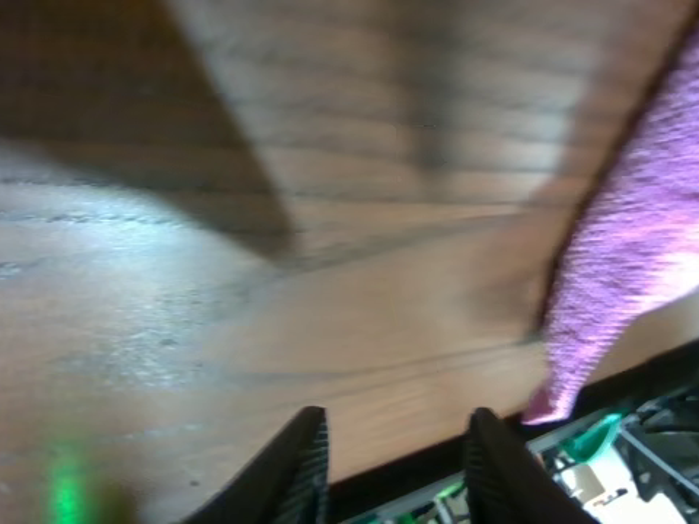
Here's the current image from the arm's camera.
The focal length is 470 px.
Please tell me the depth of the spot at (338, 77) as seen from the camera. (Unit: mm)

Roughly 73 millimetres.

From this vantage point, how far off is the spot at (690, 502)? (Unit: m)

Roughly 0.400 metres from the viewpoint.

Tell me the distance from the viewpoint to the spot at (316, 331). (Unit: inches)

5.0 inches or so.

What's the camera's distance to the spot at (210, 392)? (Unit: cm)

13.1 centimetres, roughly.

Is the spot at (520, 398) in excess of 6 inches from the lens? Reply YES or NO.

YES

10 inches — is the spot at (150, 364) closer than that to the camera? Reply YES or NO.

YES

